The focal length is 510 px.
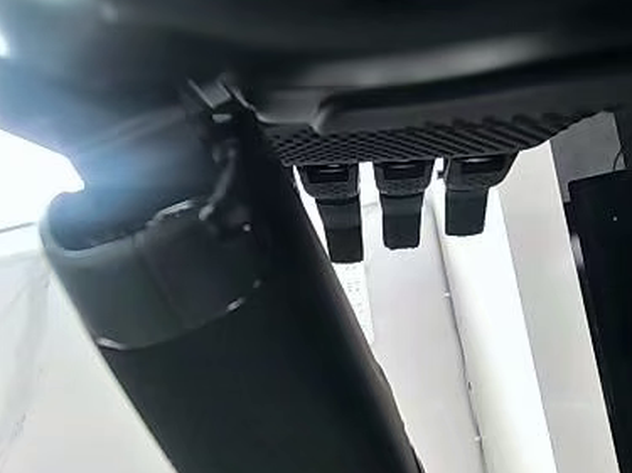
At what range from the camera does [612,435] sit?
293 mm

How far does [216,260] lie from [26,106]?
0.026 metres

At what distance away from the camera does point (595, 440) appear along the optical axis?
0.886ft

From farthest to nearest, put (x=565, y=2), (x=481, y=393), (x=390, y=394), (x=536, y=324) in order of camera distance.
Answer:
(x=481, y=393)
(x=536, y=324)
(x=390, y=394)
(x=565, y=2)

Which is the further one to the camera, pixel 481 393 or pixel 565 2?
pixel 481 393

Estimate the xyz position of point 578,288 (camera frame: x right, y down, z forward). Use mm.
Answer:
(151, 30, 283)

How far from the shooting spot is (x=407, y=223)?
0.167 m

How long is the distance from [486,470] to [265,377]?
2.536ft

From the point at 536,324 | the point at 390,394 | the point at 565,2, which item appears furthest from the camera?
the point at 536,324

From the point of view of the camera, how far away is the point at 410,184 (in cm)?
14.4

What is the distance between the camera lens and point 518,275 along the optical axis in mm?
292

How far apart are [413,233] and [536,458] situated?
25.4cm

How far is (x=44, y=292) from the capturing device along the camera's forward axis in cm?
92.8

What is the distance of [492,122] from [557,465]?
0.907 feet

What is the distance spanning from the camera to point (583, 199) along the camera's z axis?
1.029 feet

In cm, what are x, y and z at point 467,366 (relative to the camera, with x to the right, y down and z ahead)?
(21.0, 17.9, 67.4)

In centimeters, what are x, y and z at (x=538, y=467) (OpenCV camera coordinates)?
(15.4, 15.9, 32.8)

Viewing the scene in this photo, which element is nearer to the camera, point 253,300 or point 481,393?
point 253,300

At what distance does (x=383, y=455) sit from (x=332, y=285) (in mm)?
22

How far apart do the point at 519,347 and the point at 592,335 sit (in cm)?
4.5

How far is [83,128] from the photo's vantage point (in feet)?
0.186

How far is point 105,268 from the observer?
0.053 m

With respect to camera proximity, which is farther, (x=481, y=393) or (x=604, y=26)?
(x=481, y=393)
